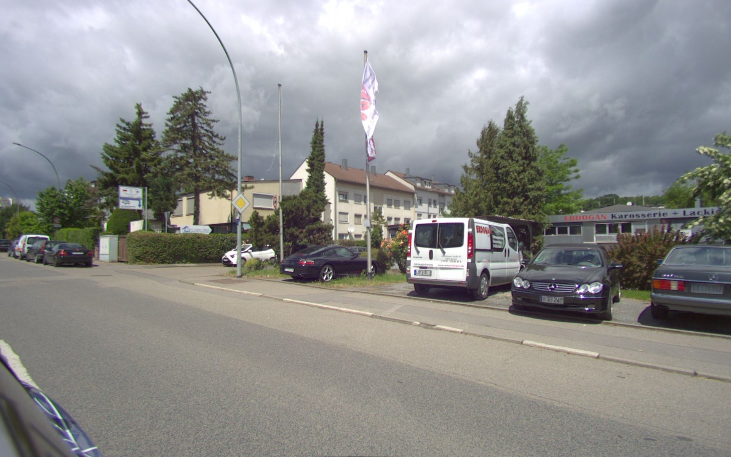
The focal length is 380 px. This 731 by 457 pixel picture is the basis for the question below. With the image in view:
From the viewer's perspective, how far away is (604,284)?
6.84 meters

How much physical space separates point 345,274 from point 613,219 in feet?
84.0

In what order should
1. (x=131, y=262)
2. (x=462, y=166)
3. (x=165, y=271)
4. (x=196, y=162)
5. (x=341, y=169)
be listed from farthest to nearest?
(x=341, y=169) → (x=462, y=166) → (x=196, y=162) → (x=131, y=262) → (x=165, y=271)

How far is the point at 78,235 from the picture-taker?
30409 mm

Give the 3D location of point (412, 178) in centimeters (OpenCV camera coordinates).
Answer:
(863, -780, 6229)

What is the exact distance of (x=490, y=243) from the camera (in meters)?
9.47

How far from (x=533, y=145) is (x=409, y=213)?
3200 cm

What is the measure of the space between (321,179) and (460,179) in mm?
11702

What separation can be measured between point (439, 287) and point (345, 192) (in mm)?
39979

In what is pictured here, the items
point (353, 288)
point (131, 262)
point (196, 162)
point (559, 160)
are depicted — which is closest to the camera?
point (353, 288)

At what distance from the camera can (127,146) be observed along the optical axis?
2946 centimetres

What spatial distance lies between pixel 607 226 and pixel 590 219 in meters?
1.23

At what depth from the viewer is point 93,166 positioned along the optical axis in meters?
32.4

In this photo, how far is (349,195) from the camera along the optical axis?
49.9 meters

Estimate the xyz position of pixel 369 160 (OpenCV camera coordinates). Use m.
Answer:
(0.33, -2.24, 13.16)

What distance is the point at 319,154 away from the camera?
33.0m

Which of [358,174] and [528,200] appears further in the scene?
[358,174]

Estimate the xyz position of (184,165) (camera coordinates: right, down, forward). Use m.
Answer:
(-12.12, -4.11, 26.17)

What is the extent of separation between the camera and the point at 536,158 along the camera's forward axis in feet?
92.3

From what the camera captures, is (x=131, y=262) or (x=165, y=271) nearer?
(x=165, y=271)

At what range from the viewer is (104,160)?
30.9 m

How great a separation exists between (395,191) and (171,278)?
4411 centimetres

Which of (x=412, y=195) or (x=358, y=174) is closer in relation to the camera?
(x=358, y=174)
